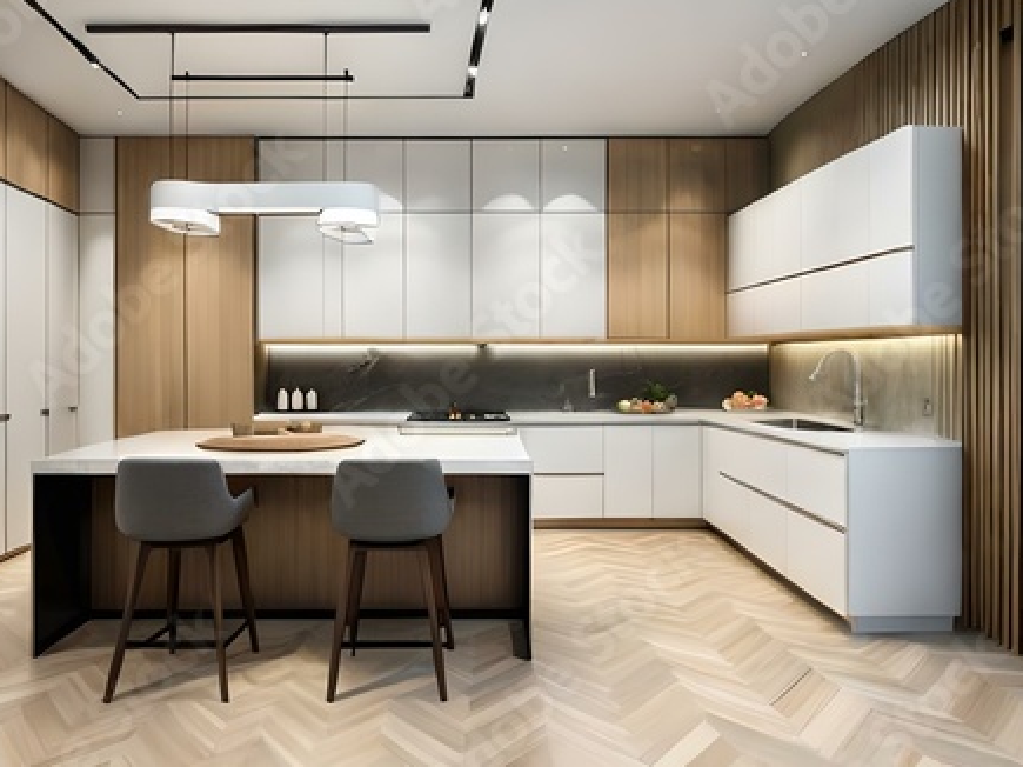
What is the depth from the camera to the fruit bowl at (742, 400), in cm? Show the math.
Edges: (721, 401), (769, 400)
Actual span across the view ≈ 35.7 cm
Span in pixels = √((769 - 721)² + (401 - 400)²) = 48 px
Focal length ≈ 750 px
Depth = focal length · actual span / span in pixels = 750 · 35.7 / 48 = 557.8 cm
